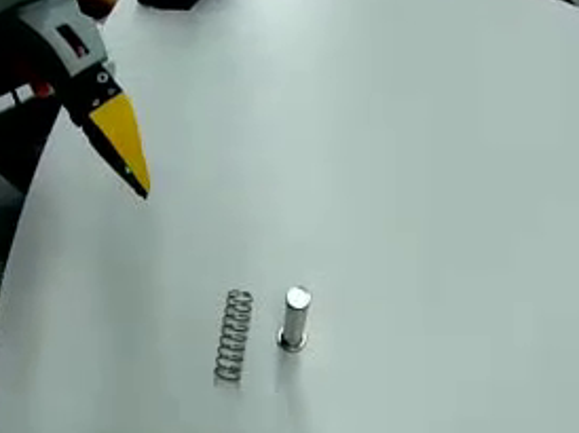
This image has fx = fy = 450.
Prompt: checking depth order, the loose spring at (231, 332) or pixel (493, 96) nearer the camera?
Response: the loose spring at (231, 332)

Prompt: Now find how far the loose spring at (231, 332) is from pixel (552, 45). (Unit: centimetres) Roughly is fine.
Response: about 58 cm

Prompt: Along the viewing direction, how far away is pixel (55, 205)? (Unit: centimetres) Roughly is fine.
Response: about 30 cm

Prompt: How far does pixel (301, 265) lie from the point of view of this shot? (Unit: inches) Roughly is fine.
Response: about 11 in

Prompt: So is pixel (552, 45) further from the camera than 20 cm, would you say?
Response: yes

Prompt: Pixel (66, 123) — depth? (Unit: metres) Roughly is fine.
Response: about 0.36 m

